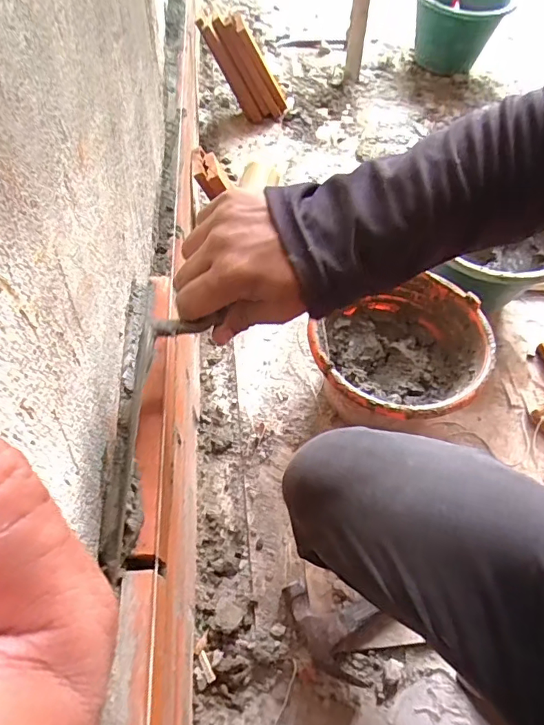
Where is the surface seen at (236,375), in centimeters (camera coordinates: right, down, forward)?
(-5.7, 2.1, 77.4)

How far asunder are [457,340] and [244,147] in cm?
66.9

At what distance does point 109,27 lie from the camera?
34.7cm

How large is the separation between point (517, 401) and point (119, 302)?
64.8 centimetres

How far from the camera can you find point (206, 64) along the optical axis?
48.91 inches

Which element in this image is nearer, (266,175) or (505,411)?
(266,175)

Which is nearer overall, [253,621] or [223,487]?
[253,621]

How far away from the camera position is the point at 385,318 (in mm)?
729

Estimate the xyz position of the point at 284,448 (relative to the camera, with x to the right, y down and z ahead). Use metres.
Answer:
(0.018, 0.123, 0.707)

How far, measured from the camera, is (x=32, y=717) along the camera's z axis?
6.5 centimetres

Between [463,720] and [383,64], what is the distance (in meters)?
1.344

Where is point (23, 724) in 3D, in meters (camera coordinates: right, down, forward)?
(-0.032, 0.046, 0.063)

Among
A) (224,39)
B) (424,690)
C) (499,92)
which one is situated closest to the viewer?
(424,690)

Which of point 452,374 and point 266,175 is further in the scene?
point 452,374

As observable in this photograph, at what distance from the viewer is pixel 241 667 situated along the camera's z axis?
56.3 cm

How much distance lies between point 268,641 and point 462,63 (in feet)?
5.500

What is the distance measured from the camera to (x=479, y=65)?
120.6 cm

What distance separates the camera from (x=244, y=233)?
12.37 inches

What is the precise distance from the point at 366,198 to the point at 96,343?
199 millimetres

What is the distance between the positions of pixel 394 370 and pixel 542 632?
40.4 centimetres

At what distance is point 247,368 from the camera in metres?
0.779

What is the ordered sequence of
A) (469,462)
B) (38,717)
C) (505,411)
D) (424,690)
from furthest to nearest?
(505,411) → (424,690) → (469,462) → (38,717)

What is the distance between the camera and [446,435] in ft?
2.413
